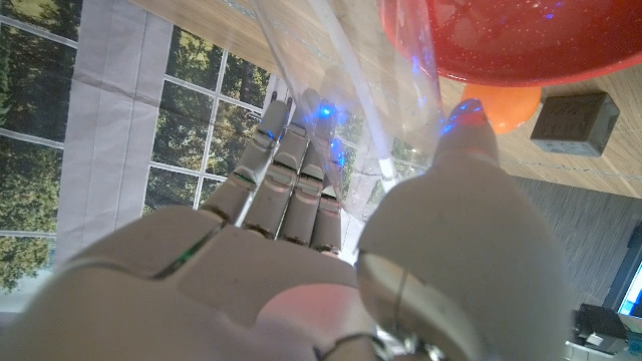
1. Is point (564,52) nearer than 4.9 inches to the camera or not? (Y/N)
N
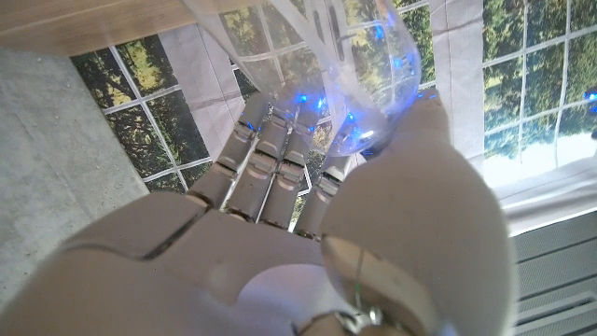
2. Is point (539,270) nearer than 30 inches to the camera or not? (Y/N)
N
